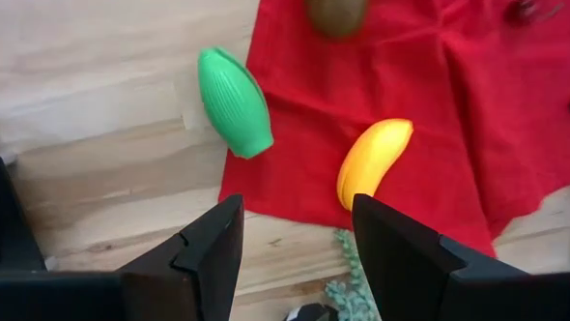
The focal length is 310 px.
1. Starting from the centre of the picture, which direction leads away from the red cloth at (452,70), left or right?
left
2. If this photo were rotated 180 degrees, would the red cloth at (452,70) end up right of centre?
no
